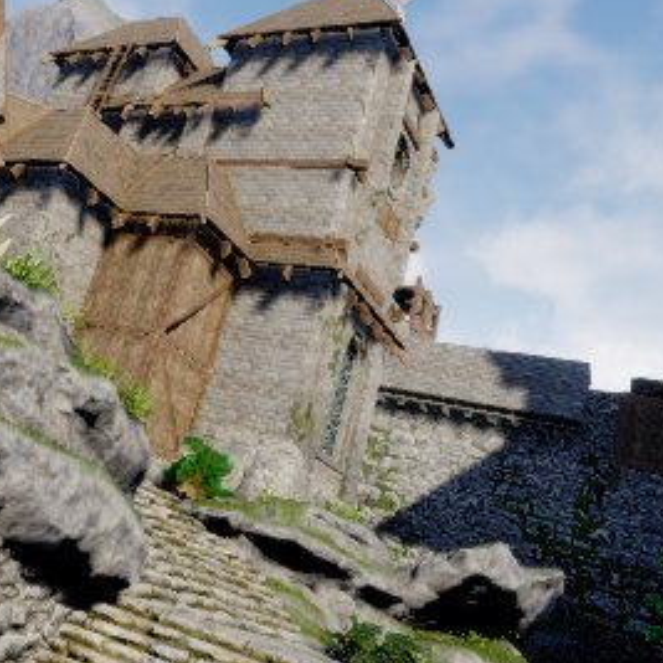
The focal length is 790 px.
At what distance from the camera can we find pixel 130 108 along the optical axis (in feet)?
94.9

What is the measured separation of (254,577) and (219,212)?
10129 millimetres

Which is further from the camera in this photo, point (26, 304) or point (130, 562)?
point (130, 562)

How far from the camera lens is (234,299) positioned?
25.0m

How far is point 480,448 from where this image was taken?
3805 centimetres

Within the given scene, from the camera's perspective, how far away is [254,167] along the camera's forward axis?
26.6m

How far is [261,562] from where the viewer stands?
813 inches

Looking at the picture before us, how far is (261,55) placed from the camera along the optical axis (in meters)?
28.3

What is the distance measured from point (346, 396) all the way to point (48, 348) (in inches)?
649

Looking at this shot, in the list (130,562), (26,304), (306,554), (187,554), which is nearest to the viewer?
(26,304)

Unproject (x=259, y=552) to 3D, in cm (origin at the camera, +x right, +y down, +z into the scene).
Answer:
(-195, 529, 2061)

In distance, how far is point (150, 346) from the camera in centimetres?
2148

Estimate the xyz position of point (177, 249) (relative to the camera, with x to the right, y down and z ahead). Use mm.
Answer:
(-4457, -2370, 22395)

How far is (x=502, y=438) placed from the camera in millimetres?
37915

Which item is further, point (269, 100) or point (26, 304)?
point (269, 100)

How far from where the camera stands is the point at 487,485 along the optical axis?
3744 cm

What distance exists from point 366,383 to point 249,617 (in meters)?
11.0

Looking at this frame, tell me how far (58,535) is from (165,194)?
49.4ft

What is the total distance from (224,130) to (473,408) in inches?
699

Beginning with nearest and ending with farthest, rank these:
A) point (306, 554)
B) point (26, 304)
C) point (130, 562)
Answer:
1. point (26, 304)
2. point (130, 562)
3. point (306, 554)

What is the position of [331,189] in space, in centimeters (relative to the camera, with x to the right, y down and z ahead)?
(-10, -453, 2522)

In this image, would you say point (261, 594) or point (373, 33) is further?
point (373, 33)

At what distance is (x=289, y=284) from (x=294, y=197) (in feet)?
10.1
